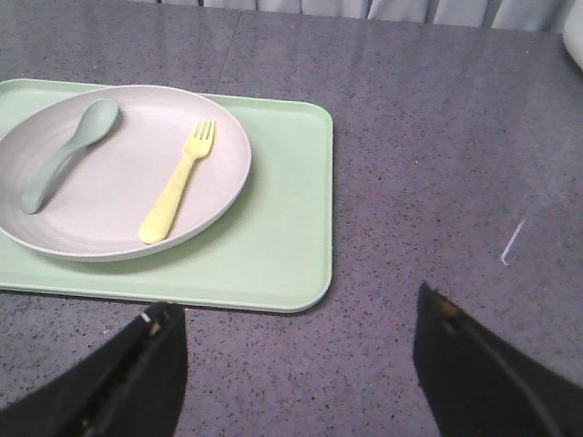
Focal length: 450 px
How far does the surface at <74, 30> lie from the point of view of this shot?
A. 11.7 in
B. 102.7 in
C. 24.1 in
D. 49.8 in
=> C
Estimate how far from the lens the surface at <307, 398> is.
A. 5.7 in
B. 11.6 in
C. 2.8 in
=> B
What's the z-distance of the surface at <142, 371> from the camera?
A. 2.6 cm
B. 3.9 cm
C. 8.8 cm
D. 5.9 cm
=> C
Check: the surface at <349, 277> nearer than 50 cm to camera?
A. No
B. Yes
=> B
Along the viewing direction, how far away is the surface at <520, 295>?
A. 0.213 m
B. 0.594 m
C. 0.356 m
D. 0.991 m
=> C
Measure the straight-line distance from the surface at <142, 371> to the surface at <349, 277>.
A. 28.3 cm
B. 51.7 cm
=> A
